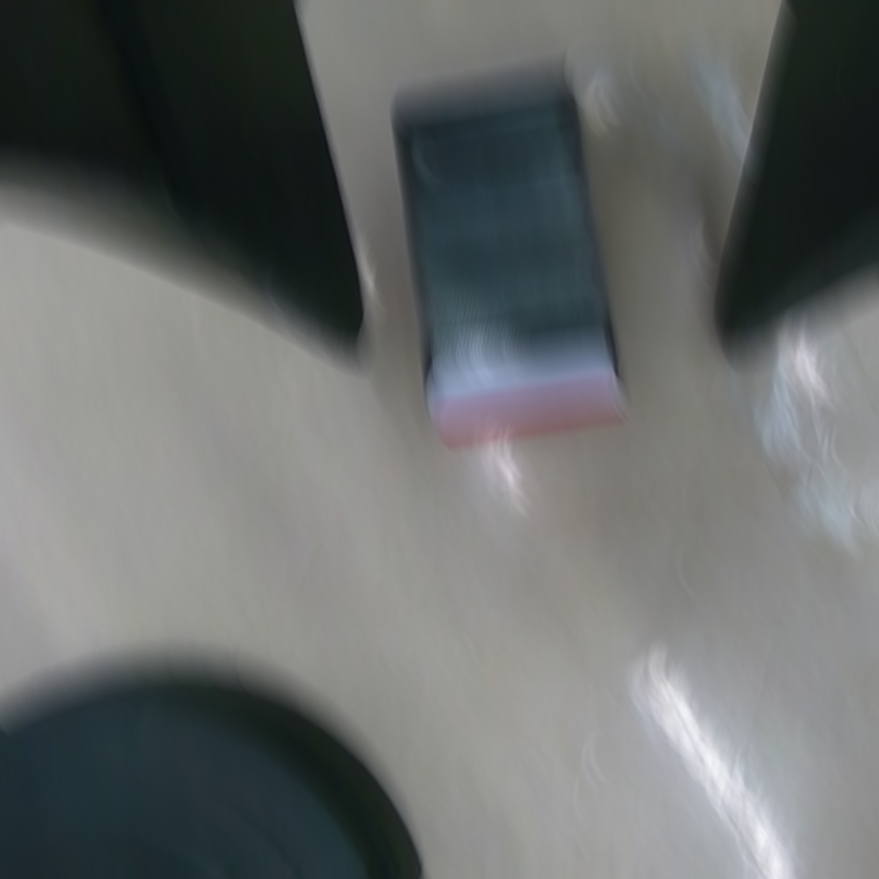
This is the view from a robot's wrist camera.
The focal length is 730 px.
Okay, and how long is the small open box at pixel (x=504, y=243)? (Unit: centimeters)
7.2
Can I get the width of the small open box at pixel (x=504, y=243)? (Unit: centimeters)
3.9
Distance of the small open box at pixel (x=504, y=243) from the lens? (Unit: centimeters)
15.1
